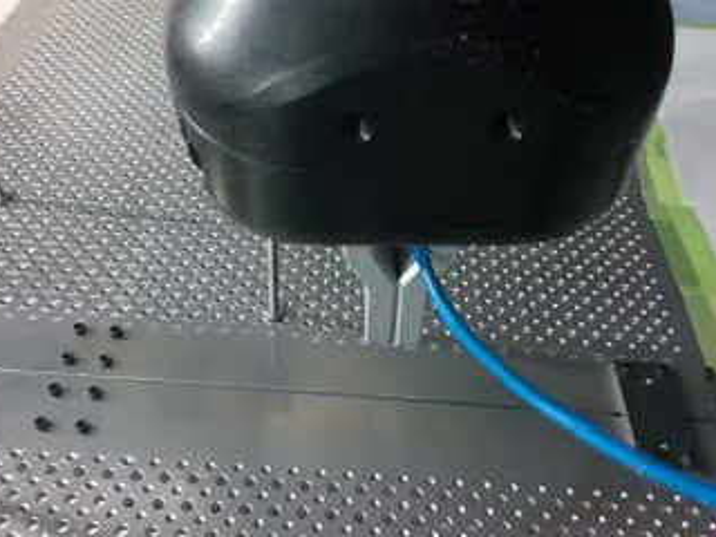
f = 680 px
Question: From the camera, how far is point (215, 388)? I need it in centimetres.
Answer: 53.2 cm.

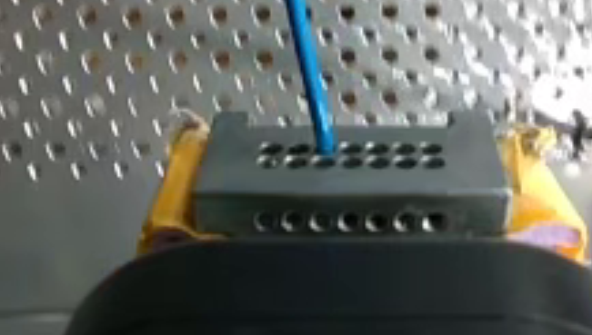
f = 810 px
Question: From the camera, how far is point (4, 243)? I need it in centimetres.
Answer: 40.0 cm.

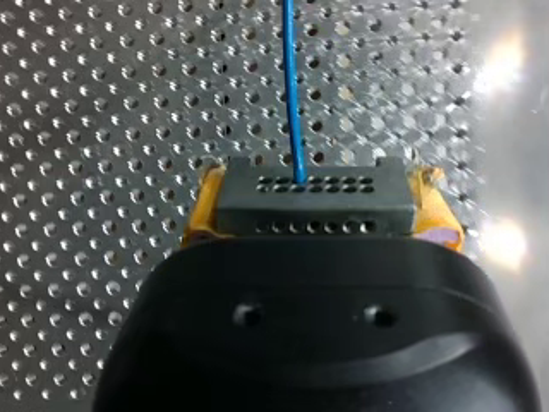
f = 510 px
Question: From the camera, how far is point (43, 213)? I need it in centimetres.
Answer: 35.2 cm.

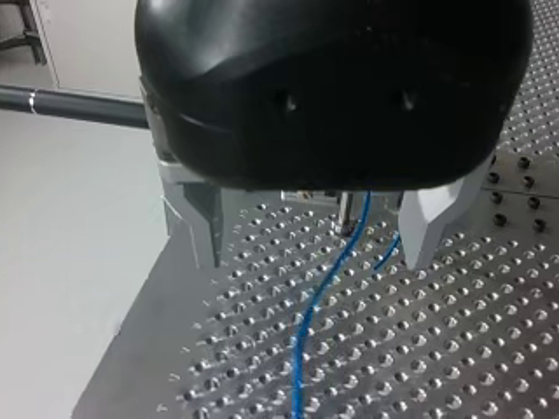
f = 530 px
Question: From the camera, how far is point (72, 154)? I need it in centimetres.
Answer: 170.8 cm.

